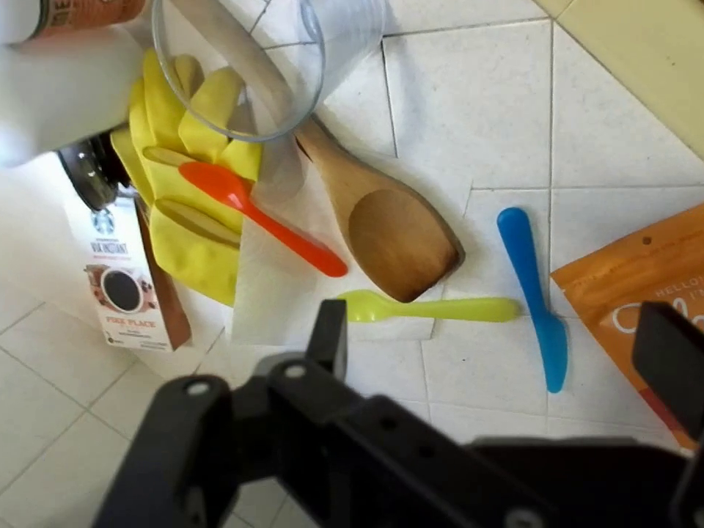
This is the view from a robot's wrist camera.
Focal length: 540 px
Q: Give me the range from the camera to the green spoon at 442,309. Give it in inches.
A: I'd say 17.3 inches.
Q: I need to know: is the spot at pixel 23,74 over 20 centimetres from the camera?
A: yes
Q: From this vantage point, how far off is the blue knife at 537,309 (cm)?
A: Around 40.8 centimetres.
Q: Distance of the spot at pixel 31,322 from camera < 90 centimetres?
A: yes
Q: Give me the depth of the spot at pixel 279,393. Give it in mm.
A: Roughly 110 millimetres.
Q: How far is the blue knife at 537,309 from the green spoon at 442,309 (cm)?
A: About 7.6 centimetres.
